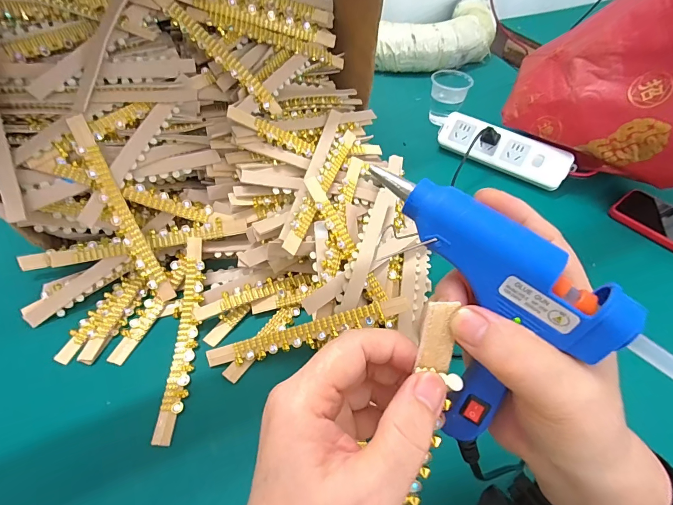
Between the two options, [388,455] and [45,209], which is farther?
[45,209]

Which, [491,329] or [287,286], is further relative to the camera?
[287,286]

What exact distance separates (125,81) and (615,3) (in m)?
0.610

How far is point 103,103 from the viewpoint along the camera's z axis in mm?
375

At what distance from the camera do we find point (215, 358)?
1.131 feet

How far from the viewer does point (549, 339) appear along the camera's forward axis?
14.6 centimetres

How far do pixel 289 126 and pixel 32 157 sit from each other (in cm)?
26.0

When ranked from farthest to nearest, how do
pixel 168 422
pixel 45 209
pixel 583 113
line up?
pixel 583 113 → pixel 45 209 → pixel 168 422

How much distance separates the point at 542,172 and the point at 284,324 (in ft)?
1.386

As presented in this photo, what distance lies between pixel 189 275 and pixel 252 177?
0.126 m

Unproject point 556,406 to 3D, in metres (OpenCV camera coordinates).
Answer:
(0.085, 0.059, 0.138)

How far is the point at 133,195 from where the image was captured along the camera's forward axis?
37.5 centimetres

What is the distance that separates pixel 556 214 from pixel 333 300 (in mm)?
378

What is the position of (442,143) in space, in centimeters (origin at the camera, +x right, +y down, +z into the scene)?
(16.9, -17.5, 57.2)

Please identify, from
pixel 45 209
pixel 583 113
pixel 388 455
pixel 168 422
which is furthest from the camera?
pixel 583 113

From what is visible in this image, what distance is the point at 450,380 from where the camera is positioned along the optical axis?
15.8 centimetres

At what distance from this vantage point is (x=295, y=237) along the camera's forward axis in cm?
36.3

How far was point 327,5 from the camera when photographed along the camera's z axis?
494 mm

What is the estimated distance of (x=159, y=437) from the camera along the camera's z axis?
0.308m

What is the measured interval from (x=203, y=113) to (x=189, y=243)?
0.168m

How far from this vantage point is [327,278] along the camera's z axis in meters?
0.360

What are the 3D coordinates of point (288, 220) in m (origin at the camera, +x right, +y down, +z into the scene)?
(-0.049, -0.033, 0.369)

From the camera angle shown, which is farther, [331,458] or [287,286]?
[287,286]
